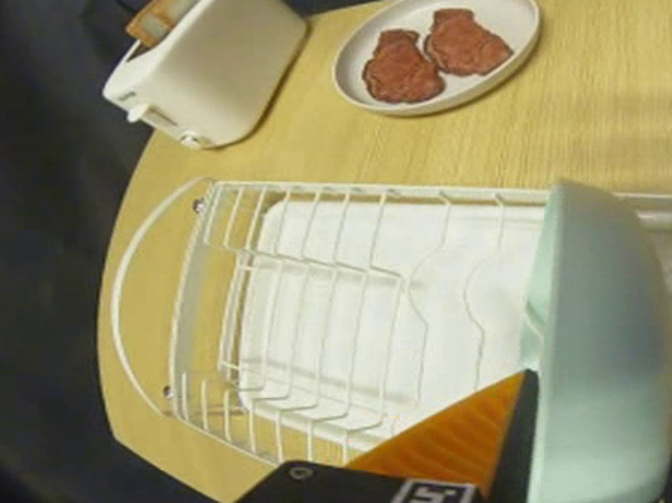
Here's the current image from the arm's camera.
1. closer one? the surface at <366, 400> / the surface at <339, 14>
The surface at <366, 400>, by the look of it.
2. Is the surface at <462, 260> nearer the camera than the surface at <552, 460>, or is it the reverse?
I'd say the surface at <552, 460>.
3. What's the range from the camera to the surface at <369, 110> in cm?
That's 33.5 cm.
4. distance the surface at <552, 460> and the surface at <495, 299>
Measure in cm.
Straight line: 17.7 cm.
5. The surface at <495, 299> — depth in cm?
I'd estimate 24.8 cm.
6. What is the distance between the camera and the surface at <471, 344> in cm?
The depth is 25.3 cm.
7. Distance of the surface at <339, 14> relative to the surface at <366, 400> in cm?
I get 39.4 cm.
